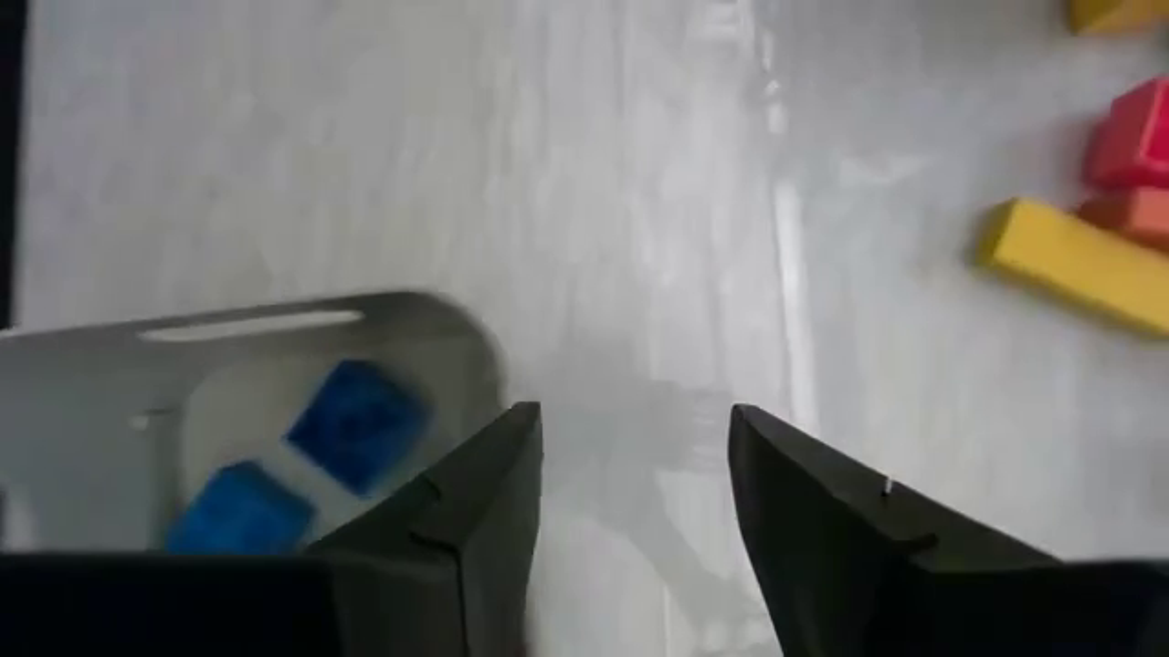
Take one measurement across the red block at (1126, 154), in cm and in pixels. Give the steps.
Actual size ~ 3.4 cm
Opposite edges: (1126, 95), (1126, 187)
Size in pixels = 187 - 95 = 92 px
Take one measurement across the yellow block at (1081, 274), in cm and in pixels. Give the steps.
Actual size ~ 2.5 cm
Opposite edges: (1070, 301), (1100, 230)
Size in pixels = sqrt((1100 - 1070)**2 + (301 - 230)**2) = 77 px
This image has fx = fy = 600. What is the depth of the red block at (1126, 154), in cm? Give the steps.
Distance = focal length * actual size / size in pixels = 600 * 3.4 / 92 = 22.2 cm
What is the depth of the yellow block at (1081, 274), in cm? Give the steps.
Distance = focal length * actual size / size in pixels = 600 * 2.5 / 77 = 19.5 cm
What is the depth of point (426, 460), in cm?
21.4
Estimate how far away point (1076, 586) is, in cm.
4.3
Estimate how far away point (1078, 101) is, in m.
0.22
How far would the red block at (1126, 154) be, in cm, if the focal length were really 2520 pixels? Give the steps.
Distance = focal length * actual size / size in pixels = 2520 * 3.4 / 92 = 93.1 cm
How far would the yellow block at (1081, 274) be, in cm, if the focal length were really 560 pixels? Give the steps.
Distance = focal length * actual size / size in pixels = 560 * 2.5 / 77 = 18.2 cm
